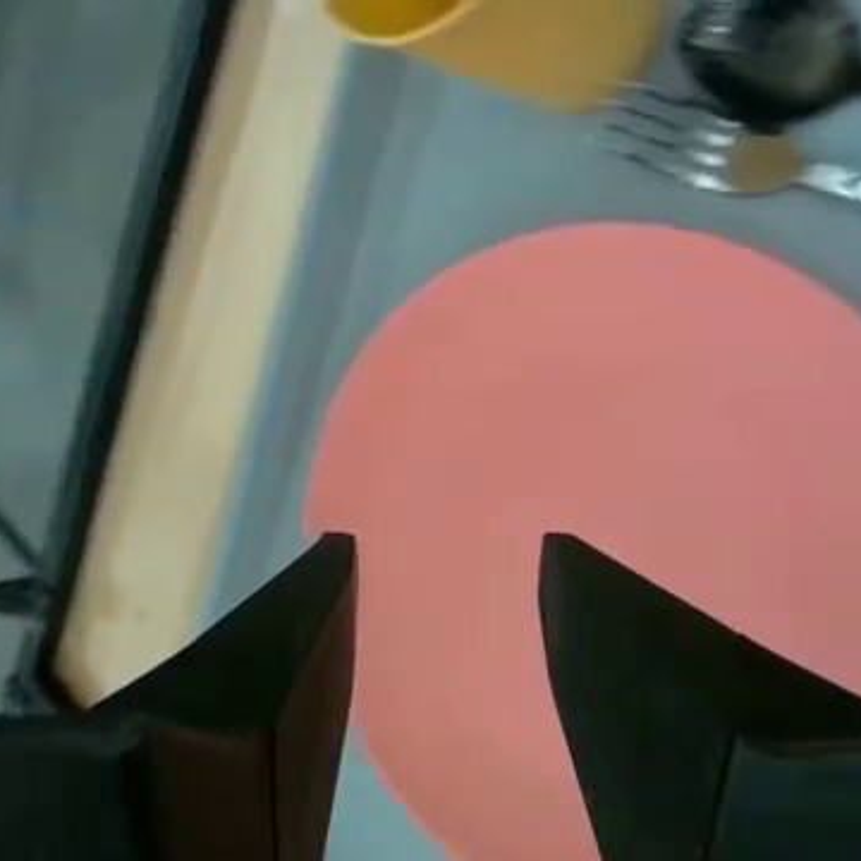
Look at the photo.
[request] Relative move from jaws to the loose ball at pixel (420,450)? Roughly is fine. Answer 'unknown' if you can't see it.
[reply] unknown
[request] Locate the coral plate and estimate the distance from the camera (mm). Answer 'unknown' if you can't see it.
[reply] (656,481), 272 mm
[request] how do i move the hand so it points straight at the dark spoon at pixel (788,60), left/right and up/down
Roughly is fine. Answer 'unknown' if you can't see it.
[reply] Right by 116 mm, then up by 84 mm
